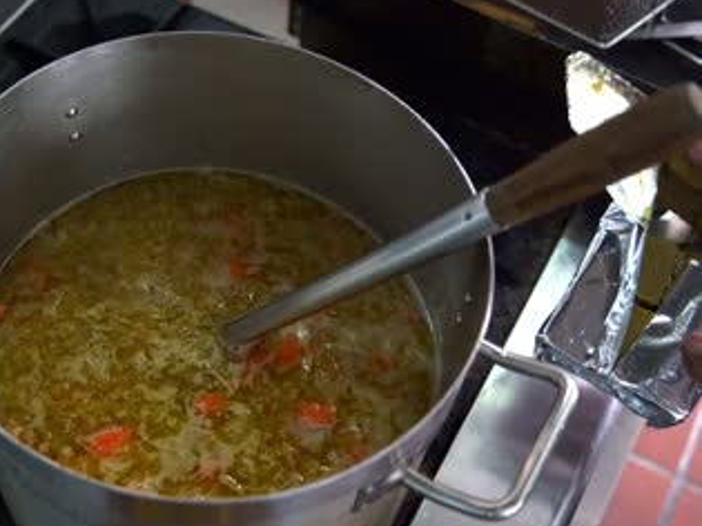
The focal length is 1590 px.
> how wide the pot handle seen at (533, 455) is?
11.1 cm
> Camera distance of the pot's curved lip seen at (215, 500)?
96.8 cm
